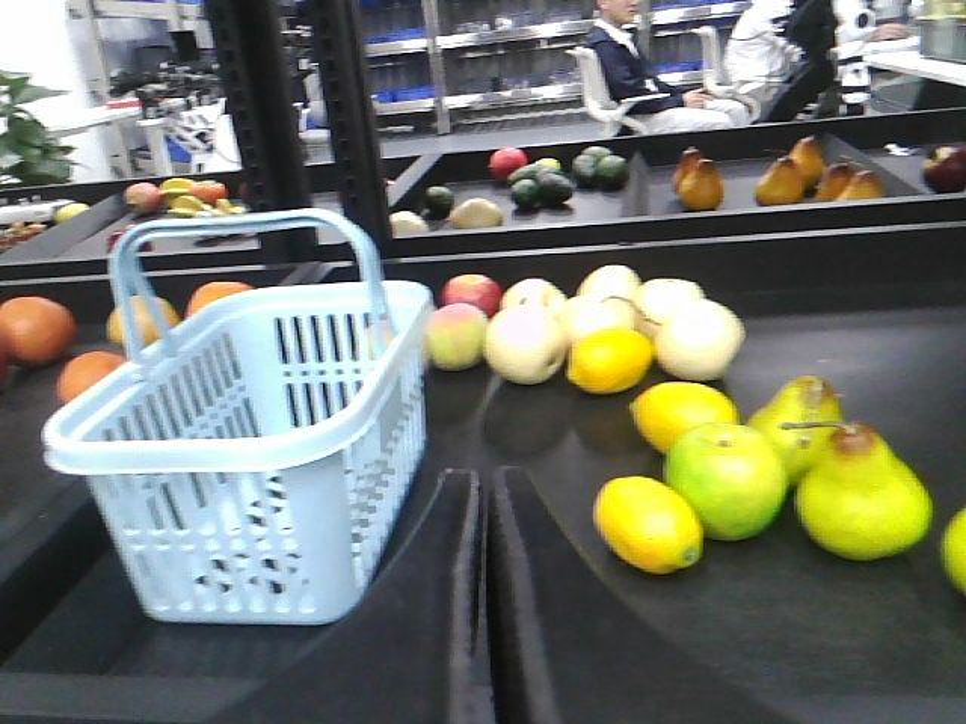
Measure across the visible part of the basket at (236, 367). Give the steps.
Physical span ~ 26.1 cm
Opposite edges: (225, 622), (244, 215)
Apparent span = sqrt((244 - 225)**2 + (622 - 215)**2) = 407 px
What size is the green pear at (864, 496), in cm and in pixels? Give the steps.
Physical span ~ 7.5 cm
Opposite edges: (815, 542), (903, 462)
Apparent span = sqrt((903 - 815)**2 + (542 - 462)**2) = 119 px
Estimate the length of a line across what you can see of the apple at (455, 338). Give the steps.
Physical span ~ 7.8 cm
Opposite edges: (455, 302), (455, 370)
Apparent span = 370 - 302 = 68 px
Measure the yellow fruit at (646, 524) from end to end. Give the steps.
Physical span ~ 7.8 cm
Opposite edges: (600, 493), (699, 559)
Apparent span = sqrt((699 - 600)**2 + (559 - 493)**2) = 119 px
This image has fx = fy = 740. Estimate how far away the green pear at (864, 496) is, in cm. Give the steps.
Distance from the camera = focal length * physical span / apparent span = 740 * 7.5 / 119 = 46.6 cm
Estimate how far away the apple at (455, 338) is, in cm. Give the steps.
Distance from the camera = focal length * physical span / apparent span = 740 * 7.8 / 68 = 84.9 cm
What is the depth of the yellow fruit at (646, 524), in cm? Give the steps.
Distance from the camera = focal length * physical span / apparent span = 740 * 7.8 / 119 = 48.5 cm
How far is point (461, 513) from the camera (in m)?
0.10
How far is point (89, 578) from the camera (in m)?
0.53
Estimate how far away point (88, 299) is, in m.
1.10
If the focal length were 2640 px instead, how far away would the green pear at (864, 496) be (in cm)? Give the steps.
Distance from the camera = focal length * physical span / apparent span = 2640 * 7.5 / 119 = 166.4 cm
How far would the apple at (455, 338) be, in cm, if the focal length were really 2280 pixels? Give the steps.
Distance from the camera = focal length * physical span / apparent span = 2280 * 7.8 / 68 = 261.5 cm
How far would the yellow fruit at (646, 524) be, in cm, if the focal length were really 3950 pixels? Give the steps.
Distance from the camera = focal length * physical span / apparent span = 3950 * 7.8 / 119 = 258.9 cm
